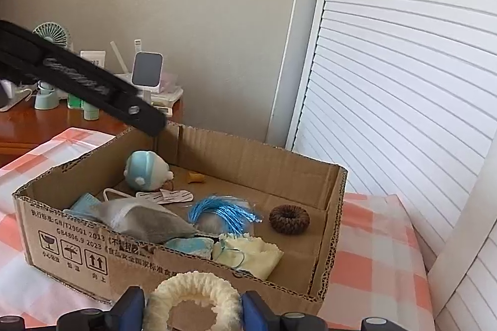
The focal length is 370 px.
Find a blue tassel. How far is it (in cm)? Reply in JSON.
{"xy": [235, 217], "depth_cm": 35.8}
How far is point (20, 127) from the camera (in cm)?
73.1
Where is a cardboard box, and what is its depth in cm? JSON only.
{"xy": [94, 260], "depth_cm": 27.7}
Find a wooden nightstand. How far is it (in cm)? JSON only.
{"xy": [22, 129], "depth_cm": 72.7}
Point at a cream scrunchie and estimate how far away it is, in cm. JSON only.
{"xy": [204, 288], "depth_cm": 14.9}
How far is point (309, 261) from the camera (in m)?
0.346
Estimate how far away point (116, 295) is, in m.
0.289
